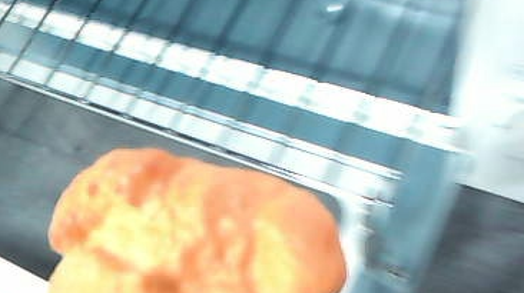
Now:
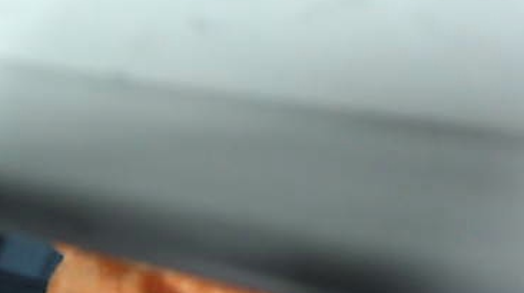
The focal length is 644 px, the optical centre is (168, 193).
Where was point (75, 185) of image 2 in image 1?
out of view
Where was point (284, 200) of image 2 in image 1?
out of view
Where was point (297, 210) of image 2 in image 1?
out of view
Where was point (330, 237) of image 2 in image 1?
out of view
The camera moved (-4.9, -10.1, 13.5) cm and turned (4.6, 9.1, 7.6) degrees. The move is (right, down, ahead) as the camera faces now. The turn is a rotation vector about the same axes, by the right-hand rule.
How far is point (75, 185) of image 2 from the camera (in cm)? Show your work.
In image 1: out of view, so can't triangulate
Estimated depth ≈ 8.5 cm
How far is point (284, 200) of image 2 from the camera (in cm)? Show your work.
In image 1: out of view, so can't triangulate
Estimated depth ≈ 6.1 cm
